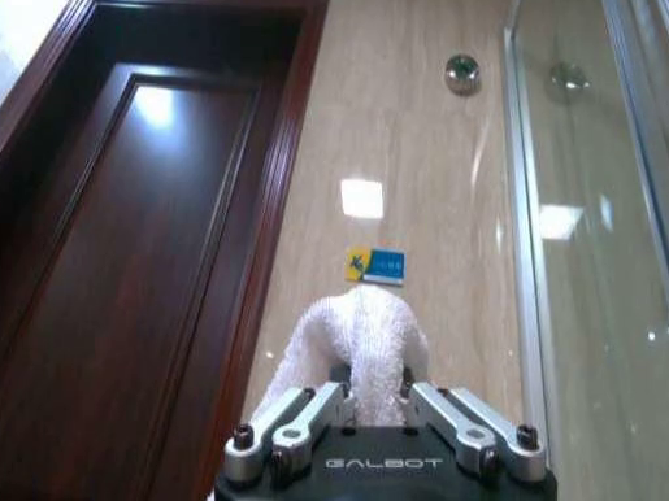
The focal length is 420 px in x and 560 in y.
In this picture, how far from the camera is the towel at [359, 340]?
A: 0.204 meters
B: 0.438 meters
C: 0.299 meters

A: 0.204 meters

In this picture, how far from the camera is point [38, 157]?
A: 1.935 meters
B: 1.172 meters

B: 1.172 meters

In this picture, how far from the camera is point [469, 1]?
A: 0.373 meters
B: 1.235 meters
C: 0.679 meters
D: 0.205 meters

B: 1.235 meters

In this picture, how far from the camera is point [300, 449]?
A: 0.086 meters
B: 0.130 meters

B: 0.130 meters

